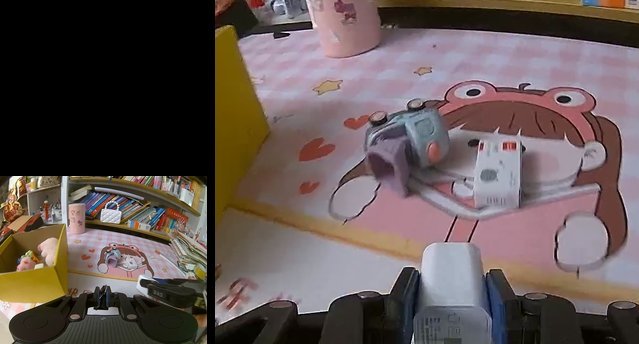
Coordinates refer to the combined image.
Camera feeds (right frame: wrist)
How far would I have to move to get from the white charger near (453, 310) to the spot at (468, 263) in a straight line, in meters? approx. 0.024 meters
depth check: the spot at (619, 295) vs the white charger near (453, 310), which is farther the spot at (619, 295)
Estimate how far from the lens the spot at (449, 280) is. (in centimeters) approx. 12.4 centimeters
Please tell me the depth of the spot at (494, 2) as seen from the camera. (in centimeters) approx. 50.2 centimeters
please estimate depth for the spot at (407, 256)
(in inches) approx. 9.7 inches
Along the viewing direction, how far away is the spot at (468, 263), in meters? approx. 0.133 meters
